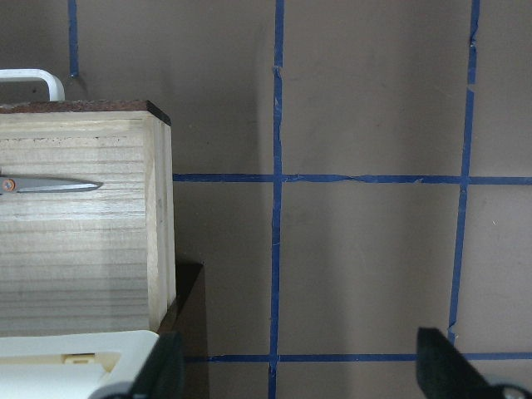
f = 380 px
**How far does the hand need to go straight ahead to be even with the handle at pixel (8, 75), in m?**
Close to 0.184m.

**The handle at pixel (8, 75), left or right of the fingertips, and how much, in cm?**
It comes to 23.6cm to the left.

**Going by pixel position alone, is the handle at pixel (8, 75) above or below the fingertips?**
The handle at pixel (8, 75) appears above the fingertips in the photo.

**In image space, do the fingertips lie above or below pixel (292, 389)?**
The fingertips appear above pixel (292, 389) in the frame.

